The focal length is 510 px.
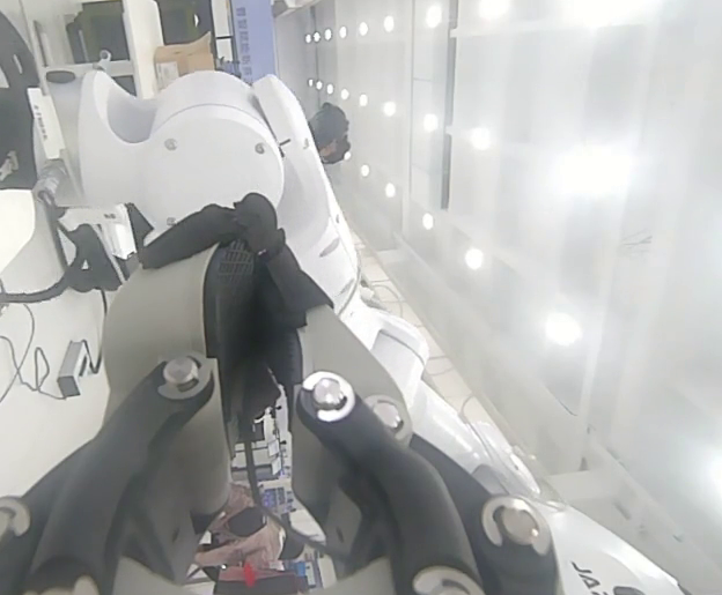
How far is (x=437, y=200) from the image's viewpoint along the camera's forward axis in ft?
21.89

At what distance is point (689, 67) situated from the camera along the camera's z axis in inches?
168.64

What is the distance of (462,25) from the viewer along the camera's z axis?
605.8 centimetres

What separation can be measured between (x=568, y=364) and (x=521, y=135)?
7.563ft

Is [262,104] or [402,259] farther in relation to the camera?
[402,259]

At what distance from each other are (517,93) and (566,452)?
11.740ft

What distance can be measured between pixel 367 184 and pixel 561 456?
3.98 meters

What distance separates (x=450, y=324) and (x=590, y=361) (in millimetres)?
1682

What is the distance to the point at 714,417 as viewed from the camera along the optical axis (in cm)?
443.3

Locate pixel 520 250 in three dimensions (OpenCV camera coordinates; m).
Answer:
(1.560, -0.524, 5.689)

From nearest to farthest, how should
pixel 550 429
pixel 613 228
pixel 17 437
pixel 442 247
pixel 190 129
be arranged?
pixel 190 129, pixel 17 437, pixel 613 228, pixel 550 429, pixel 442 247

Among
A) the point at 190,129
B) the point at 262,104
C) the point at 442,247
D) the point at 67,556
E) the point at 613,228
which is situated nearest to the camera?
the point at 67,556

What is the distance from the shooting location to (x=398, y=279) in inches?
281.10

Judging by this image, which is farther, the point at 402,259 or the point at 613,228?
the point at 402,259

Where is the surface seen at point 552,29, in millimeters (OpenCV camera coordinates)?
(1746, -2572, 5140)

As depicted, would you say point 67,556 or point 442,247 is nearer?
point 67,556

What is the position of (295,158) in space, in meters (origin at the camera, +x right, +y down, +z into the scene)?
(-0.038, -0.079, 0.281)

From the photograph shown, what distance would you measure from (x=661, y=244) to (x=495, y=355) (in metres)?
2.08

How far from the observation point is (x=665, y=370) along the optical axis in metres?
4.67

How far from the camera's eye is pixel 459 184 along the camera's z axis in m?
6.36

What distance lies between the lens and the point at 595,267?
5044mm

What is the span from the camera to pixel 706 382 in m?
4.45

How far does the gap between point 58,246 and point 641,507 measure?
493.2cm
